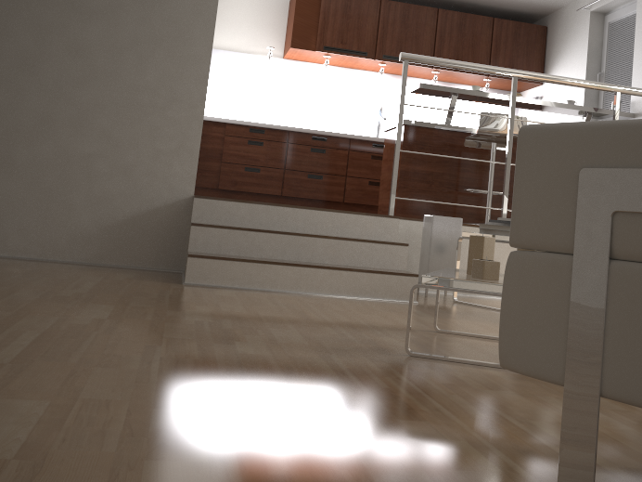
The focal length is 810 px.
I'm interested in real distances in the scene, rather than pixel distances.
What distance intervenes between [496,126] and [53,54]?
3.09 metres

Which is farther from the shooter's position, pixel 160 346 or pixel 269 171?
pixel 269 171

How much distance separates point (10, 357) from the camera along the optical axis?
2.00 m

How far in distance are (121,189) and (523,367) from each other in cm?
389

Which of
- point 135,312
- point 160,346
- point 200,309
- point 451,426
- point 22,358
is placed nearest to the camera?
point 451,426

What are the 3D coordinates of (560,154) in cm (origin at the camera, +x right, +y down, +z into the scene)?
(36, -13, 121)

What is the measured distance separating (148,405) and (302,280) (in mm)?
2610

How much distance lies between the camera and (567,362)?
1.18 meters

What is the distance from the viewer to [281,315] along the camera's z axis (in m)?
3.29

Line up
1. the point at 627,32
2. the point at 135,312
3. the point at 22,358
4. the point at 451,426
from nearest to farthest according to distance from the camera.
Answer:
1. the point at 451,426
2. the point at 22,358
3. the point at 135,312
4. the point at 627,32

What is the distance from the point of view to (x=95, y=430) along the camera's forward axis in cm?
146

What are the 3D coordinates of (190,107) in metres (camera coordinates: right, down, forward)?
(-0.78, -0.80, 4.86)

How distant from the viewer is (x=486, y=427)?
1.72 m

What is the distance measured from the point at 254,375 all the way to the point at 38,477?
871 mm

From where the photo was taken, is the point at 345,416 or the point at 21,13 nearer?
the point at 345,416

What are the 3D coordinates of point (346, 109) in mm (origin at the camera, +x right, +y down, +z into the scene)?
(272, -1415, 8662)

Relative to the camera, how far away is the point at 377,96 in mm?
8706

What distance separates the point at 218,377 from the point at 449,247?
3.03m

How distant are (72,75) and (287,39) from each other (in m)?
3.92

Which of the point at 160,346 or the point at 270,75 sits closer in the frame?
the point at 160,346

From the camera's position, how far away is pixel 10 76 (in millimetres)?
4688

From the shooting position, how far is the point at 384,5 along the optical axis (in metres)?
8.03

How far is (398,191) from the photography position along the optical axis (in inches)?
252
